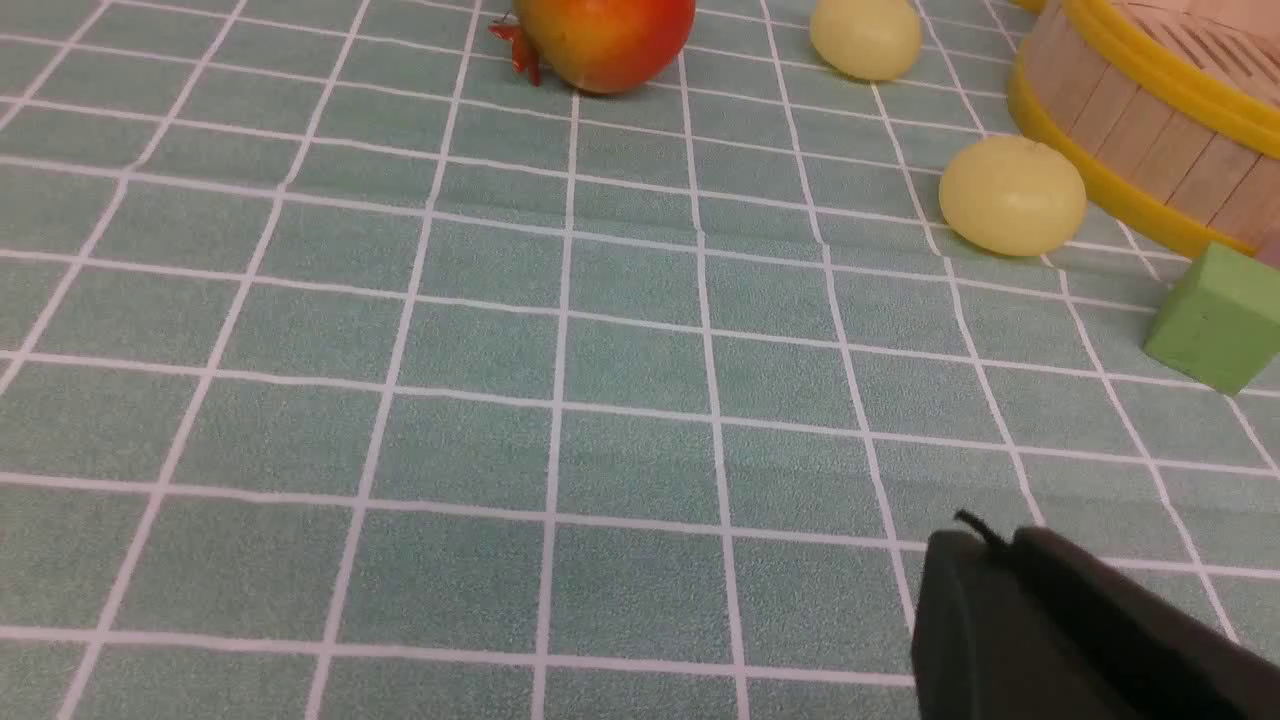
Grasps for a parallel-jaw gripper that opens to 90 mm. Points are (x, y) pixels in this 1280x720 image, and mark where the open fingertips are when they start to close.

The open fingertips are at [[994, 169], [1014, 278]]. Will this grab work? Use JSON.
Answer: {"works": true}

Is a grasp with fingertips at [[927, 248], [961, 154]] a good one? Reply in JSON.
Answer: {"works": false, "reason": "slips"}

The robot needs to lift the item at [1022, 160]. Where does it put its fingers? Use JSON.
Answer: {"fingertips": [[911, 175], [1090, 260]]}

